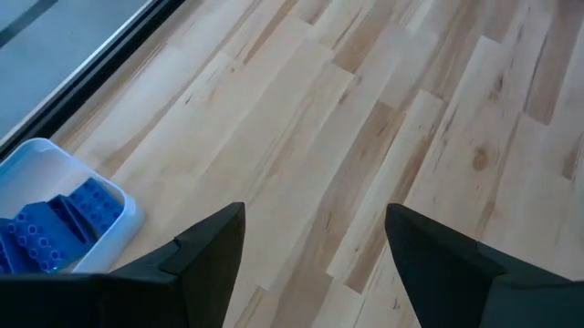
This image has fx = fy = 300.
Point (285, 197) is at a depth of 0.345 meters.
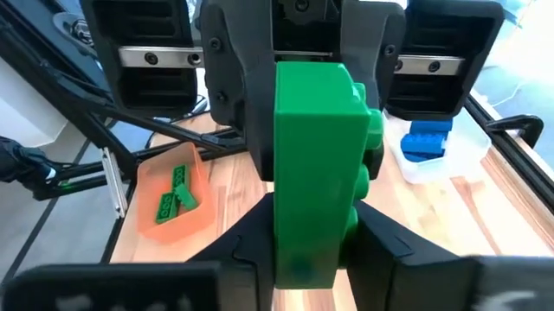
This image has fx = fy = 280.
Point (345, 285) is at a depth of 0.398 meters.
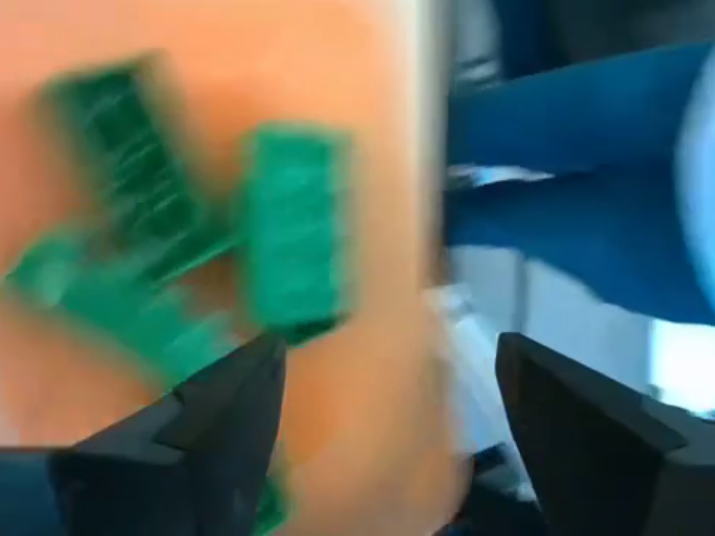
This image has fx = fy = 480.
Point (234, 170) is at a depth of 0.182 meters.
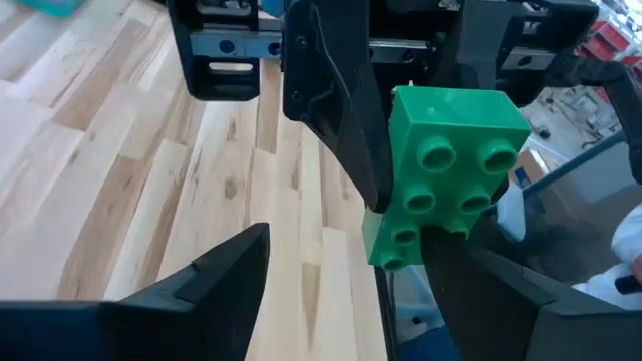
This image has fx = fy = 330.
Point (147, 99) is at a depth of 0.496 meters.
